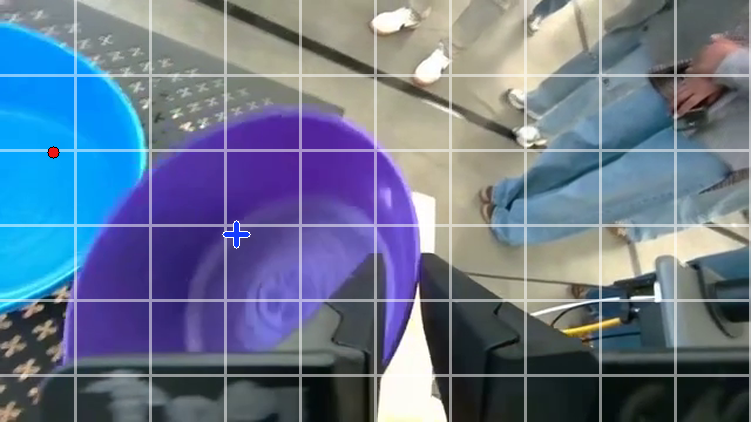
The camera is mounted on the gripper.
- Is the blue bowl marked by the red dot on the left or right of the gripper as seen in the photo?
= left
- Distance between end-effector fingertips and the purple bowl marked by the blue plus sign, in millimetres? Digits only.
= 75
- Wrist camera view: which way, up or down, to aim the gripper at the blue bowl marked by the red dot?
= up
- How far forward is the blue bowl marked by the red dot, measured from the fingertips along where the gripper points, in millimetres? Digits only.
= 82
